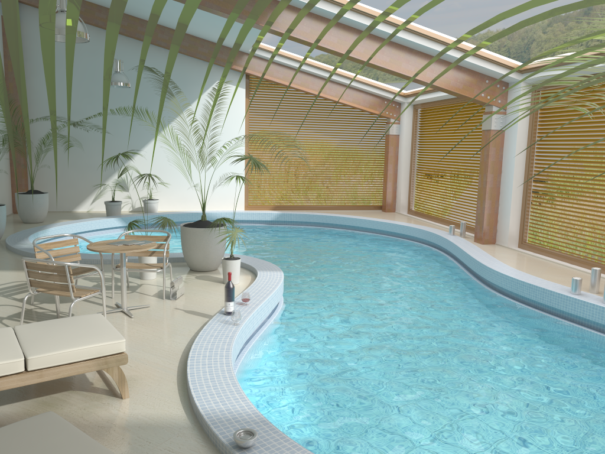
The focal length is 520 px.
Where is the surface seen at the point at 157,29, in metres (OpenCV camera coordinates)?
(-3.57, -4.86, 12.89)

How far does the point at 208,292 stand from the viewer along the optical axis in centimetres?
640

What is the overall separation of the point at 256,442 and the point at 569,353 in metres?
3.85

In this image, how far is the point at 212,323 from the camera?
16.6 ft

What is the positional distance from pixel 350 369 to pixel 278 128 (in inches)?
422

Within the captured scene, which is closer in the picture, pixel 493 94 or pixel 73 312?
pixel 73 312

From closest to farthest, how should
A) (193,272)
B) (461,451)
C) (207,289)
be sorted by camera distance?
1. (461,451)
2. (207,289)
3. (193,272)

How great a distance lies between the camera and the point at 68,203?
43.8 feet

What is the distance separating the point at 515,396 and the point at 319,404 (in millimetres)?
1680

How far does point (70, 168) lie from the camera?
1323 cm

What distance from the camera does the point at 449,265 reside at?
31.1 feet

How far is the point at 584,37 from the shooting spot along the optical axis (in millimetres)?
491

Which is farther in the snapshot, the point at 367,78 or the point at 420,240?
the point at 367,78

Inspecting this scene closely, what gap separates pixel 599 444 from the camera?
3730mm

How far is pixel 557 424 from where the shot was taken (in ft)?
13.1

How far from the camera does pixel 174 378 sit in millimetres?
4031

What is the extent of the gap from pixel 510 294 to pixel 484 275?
614 mm

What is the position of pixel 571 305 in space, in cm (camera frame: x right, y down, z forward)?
(325, 95, 633)

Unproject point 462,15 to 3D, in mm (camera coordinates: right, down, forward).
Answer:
(5589, -7380, 18256)

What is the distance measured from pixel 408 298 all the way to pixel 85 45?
10.4m

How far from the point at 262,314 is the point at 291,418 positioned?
1881 mm

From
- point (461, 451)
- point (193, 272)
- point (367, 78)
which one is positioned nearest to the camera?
point (461, 451)

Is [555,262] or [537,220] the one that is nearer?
[555,262]
